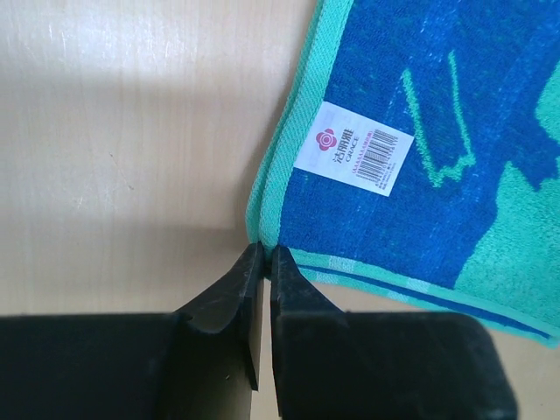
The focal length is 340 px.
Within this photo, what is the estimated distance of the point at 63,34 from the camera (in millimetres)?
118

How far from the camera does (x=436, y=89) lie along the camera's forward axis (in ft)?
0.505

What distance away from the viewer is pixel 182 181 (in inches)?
5.66

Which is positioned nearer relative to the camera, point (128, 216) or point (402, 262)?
point (128, 216)

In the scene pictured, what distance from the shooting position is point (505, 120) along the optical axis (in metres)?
0.168

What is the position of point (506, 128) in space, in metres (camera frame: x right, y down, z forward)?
(0.112, -0.043, 0.170)

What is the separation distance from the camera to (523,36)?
6.10 inches

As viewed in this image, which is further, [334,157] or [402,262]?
[402,262]

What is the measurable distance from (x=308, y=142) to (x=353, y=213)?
4.2cm

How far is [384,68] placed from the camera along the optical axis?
146 mm

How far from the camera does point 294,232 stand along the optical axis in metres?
0.158

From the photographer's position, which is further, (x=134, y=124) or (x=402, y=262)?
(x=402, y=262)

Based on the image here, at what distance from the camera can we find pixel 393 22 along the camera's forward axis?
14.1 cm

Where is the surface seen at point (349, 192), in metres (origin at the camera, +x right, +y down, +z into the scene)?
(0.031, -0.010, 0.160)

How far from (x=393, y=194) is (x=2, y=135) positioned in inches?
6.38

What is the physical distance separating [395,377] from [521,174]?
19.2 centimetres

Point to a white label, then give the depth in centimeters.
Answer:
(353,149), 15.4 centimeters

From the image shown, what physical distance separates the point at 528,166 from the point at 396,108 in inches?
3.34
